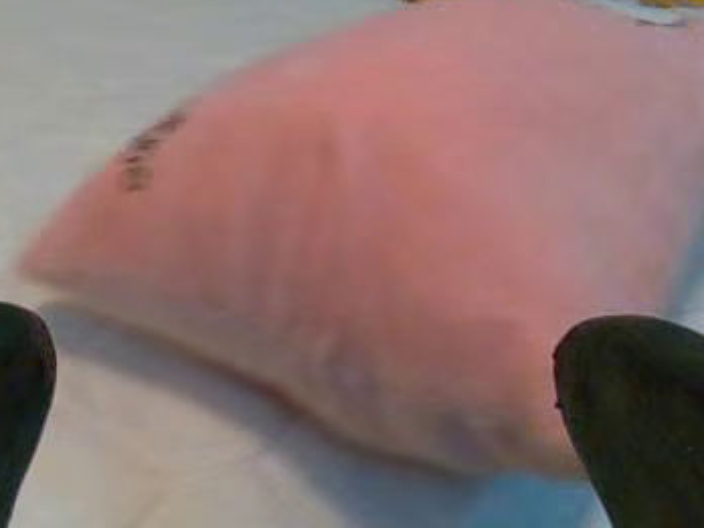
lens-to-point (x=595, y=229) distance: 311 mm
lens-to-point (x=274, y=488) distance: 336 mm
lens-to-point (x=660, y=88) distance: 405 mm
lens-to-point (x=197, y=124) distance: 352 mm
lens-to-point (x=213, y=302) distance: 329 mm
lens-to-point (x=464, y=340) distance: 272 mm
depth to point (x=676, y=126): 394 mm
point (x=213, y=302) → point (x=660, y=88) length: 232 mm
